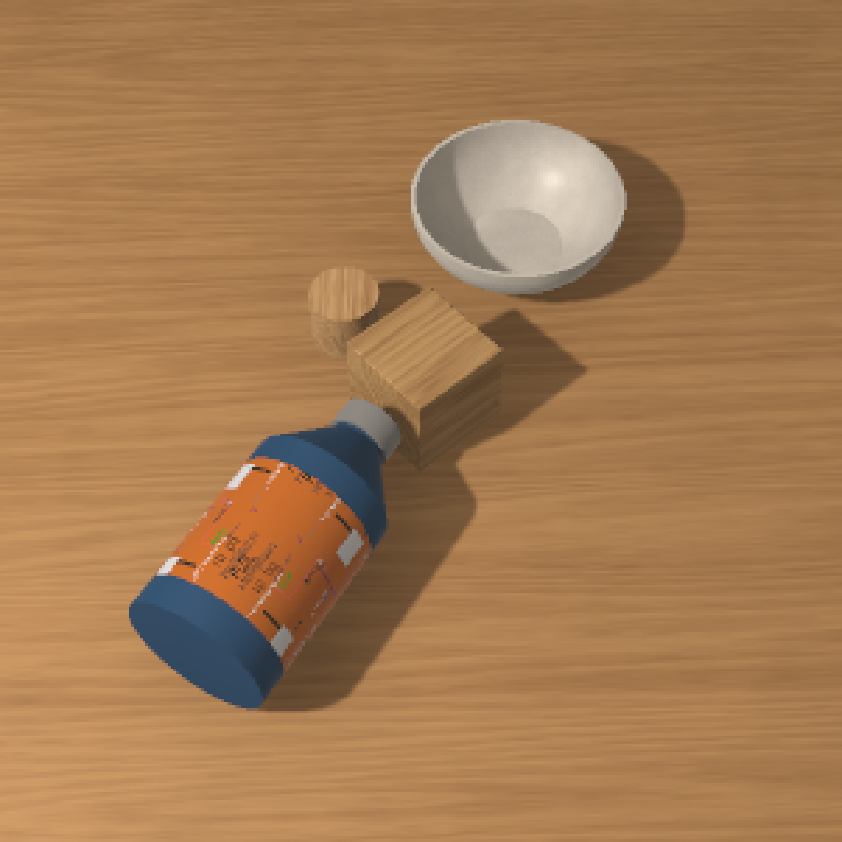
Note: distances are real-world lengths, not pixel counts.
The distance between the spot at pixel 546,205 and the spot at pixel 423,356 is 15 cm.
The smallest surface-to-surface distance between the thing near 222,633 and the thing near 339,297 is 5 cm.
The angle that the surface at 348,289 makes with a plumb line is 90 degrees.
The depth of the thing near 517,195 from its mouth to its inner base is 4 cm.
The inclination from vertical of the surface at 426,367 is 90 degrees.
